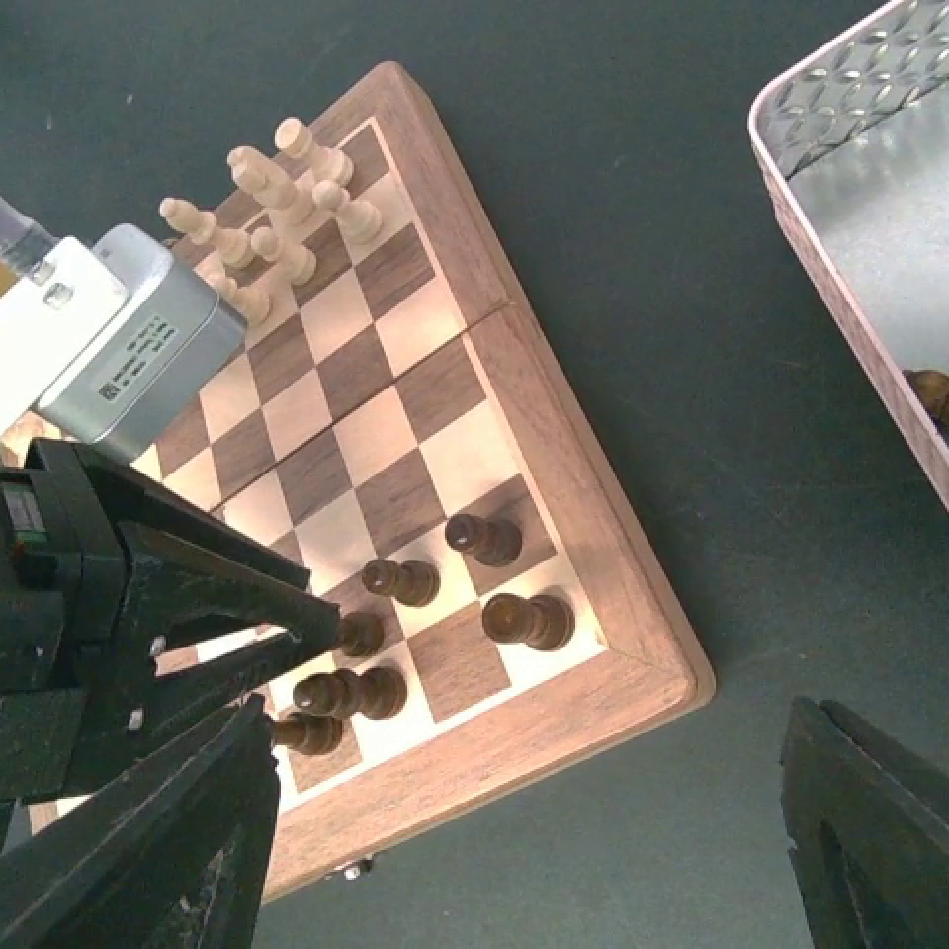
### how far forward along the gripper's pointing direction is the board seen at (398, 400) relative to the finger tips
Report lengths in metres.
Roughly 0.193 m.

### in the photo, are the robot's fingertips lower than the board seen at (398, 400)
Yes.

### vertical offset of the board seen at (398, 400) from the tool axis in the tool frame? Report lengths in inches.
The up/down move of the end effector in its own frame that lines it up with the board seen at (398, 400) is 1.0 in down.

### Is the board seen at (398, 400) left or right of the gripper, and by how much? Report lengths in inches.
Roughly 1.8 in left for the board seen at (398, 400).

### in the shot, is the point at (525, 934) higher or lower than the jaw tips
In the shot, the point at (525, 934) appears lower than the jaw tips.

